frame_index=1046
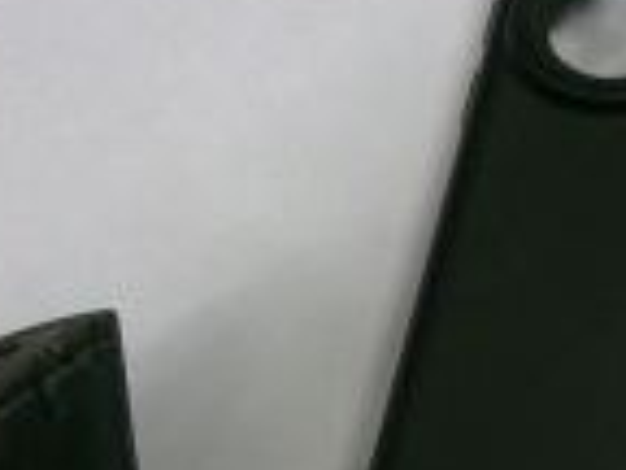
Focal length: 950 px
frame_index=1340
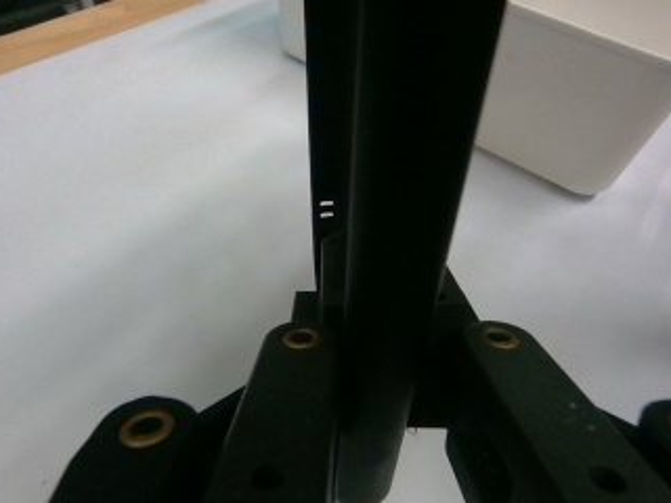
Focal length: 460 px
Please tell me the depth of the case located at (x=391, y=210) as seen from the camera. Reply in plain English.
Looking through the camera, the case located at (x=391, y=210) is about 57 millimeters away.
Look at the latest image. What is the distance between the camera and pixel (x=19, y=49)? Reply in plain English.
Seen from the camera, pixel (x=19, y=49) lies at a depth of 380 millimeters.
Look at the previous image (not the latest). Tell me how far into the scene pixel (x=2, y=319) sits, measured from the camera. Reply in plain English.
The camera depth at pixel (x=2, y=319) is 142 millimeters.
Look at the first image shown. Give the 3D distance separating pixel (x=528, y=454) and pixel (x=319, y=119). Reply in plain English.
A straight line from pixel (x=528, y=454) to pixel (x=319, y=119) would be 66 millimeters long.
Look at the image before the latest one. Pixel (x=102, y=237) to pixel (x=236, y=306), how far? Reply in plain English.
The distance of pixel (x=102, y=237) from pixel (x=236, y=306) is about 24 millimeters.
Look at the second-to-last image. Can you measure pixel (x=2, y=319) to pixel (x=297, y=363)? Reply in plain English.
The segment joining pixel (x=2, y=319) and pixel (x=297, y=363) has a length of 42 millimeters.
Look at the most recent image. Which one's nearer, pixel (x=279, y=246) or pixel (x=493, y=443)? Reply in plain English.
The nearer to the camera, of pixel (x=279, y=246) and pixel (x=493, y=443), is pixel (x=493, y=443).
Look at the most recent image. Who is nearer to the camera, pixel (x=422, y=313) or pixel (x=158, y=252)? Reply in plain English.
Pixel (x=422, y=313) and pixel (x=158, y=252) differ in depth, and the closer of them is pixel (x=422, y=313).
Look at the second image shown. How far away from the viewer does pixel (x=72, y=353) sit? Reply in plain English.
Pixel (x=72, y=353) lies at roughly 194 millimeters from the camera.
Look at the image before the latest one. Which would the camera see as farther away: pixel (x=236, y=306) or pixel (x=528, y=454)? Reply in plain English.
As for pixel (x=236, y=306) and pixel (x=528, y=454), the farther away is pixel (x=236, y=306).
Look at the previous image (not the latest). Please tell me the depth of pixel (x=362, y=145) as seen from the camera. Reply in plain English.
The estimated depth of pixel (x=362, y=145) from the camera is 147 millimeters.
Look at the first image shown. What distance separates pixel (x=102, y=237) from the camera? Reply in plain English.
The camera is separated from pixel (x=102, y=237) by 146 millimeters.
